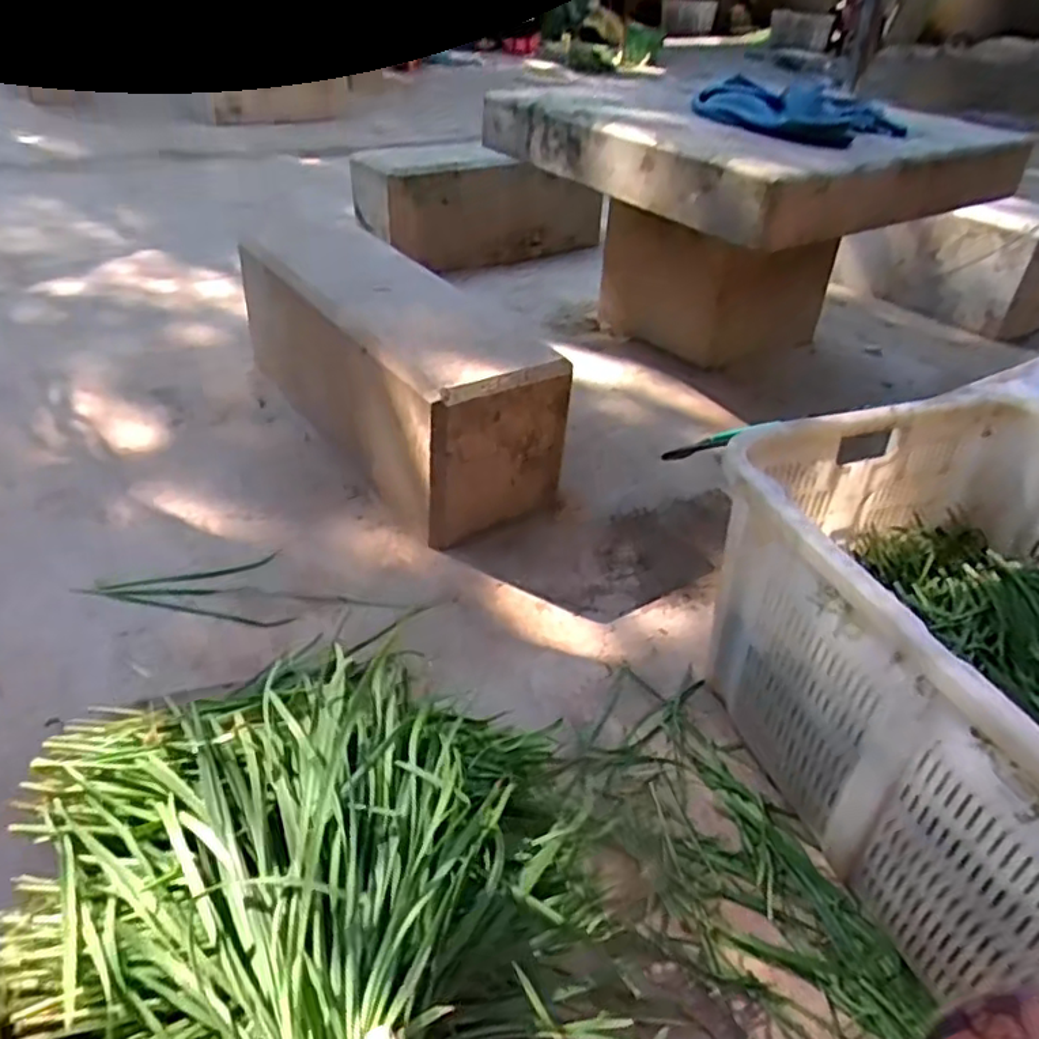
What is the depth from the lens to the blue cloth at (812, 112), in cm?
135.8
